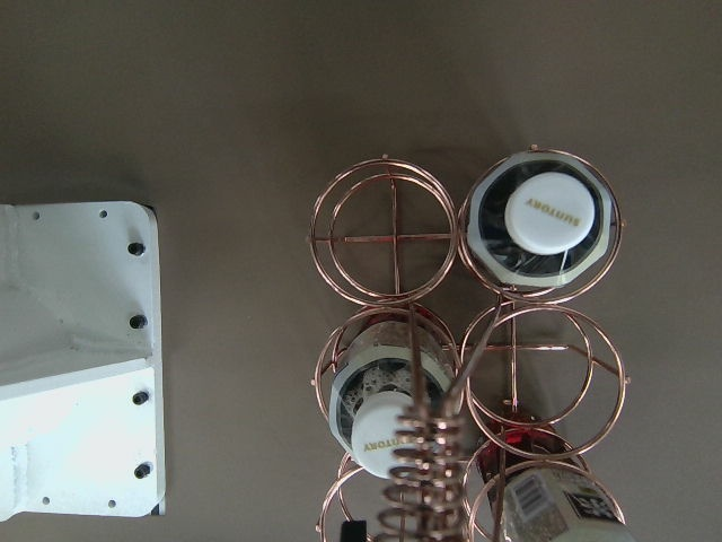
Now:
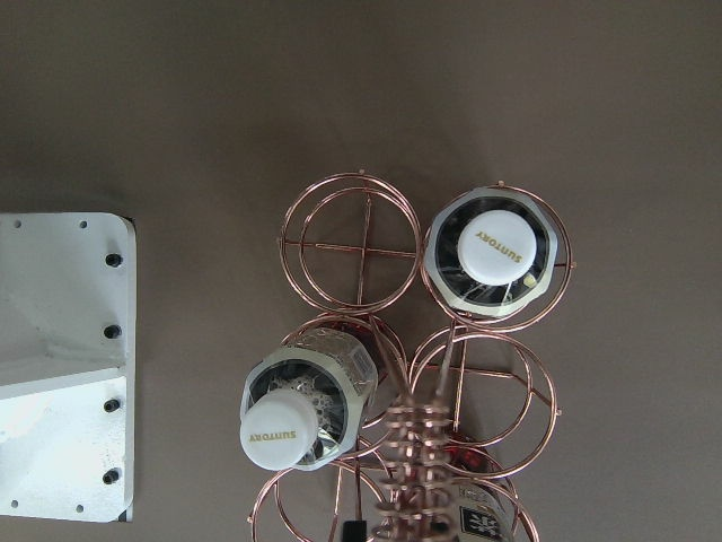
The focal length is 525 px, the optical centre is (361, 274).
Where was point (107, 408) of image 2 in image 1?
[136, 400]
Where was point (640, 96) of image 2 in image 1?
[681, 56]
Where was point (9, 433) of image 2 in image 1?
[37, 428]
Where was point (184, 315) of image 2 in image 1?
[210, 303]
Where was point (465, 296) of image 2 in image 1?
[518, 269]
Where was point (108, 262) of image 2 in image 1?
[131, 251]
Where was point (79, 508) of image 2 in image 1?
[111, 503]
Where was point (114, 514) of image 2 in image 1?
[147, 508]
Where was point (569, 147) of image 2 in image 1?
[607, 113]
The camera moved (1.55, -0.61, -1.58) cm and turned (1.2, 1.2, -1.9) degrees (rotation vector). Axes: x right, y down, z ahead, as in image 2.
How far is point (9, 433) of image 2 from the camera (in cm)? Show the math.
In image 1: (37, 428)
Lens distortion: small
Corrected for the turn = (37, 428) rotated by (-1.2, -1.2, 1.9) degrees = (14, 431)
Parallax in x = 14 - 9 = 5 px, too small to triangulate
Depth ~ 44.8 cm
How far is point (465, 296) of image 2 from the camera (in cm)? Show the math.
In image 1: (518, 269)
Lens distortion: small
Corrected for the turn = (518, 269) rotated by (-1.2, -1.2, 1.9) degrees = (506, 285)
Parallax in x = 506 - 465 = 41 px
Pixels from centre = 506 - 361 = 145 px
Depth = (focal length * move right - pixels from centre * move ahead) / parallax = (525 * 1.55 - 145 * (-1.58)) / 41 = (813.75 - (-229.1)) / 41 = 1042.85 / 41 = 25.4 cm
